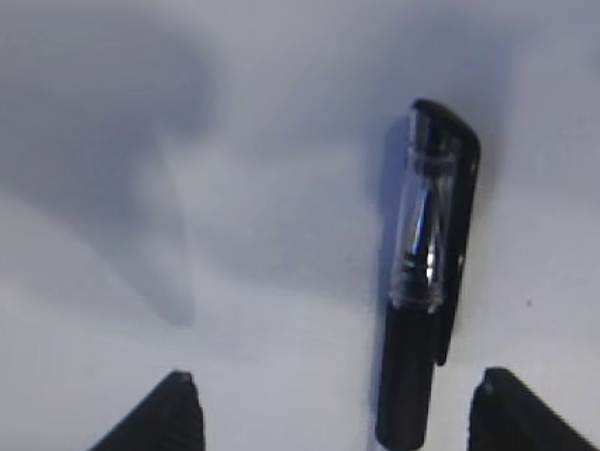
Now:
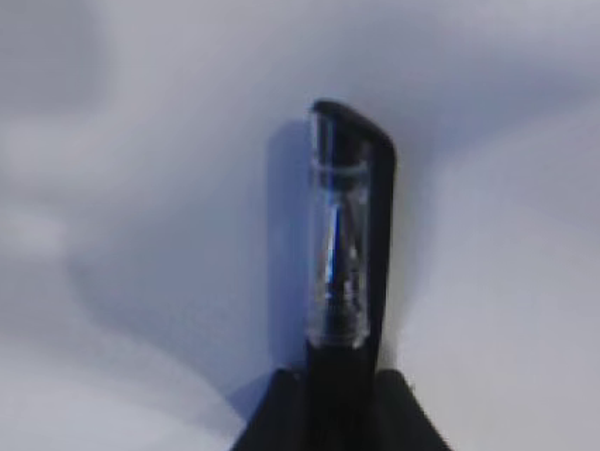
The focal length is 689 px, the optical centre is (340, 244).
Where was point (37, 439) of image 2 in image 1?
[217, 390]
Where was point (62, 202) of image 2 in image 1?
[204, 193]
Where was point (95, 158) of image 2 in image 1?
[223, 153]
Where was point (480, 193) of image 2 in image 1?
[558, 123]
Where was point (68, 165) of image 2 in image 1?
[204, 163]
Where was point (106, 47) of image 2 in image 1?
[217, 61]
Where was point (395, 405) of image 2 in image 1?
on the gripper
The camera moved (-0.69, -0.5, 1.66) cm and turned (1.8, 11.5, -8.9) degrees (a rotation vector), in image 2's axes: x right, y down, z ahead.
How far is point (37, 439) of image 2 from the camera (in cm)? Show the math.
Match in image 1: (217, 390)
Lens distortion: small
Corrected for the turn = (217, 390) rotated by (-1.8, -11.5, 8.9) degrees = (41, 389)
Parallax in y = 389 - 439 = -50 px
Pixels from centre = 389 - 244 = 145 px
Depth = (focal length × move down - pixels from centre × move ahead) / parallax = (689 × (-0.5) - 145 × 1.66) / (-50) = (-344.5 - 240.7) / (-50) = -585.2 / (-50) = 11.7 cm
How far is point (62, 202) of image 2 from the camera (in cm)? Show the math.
Match in image 1: (204, 193)
Lens distortion: small
Corrected for the turn = (204, 193) rotated by (-1.8, -11.5, 8.9) degrees = (62, 179)
Parallax in y = 179 - 202 = -23 px
Pixels from centre = 179 - 244 = -65 px
Depth = (focal length × move down - pixels from centre × move ahead) / parallax = (689 × (-0.5) - (-65) × 1.66) / (-23) = (-344.5 - (-107.9)) / (-23) = -236.6 / (-23) = 10.3 cm
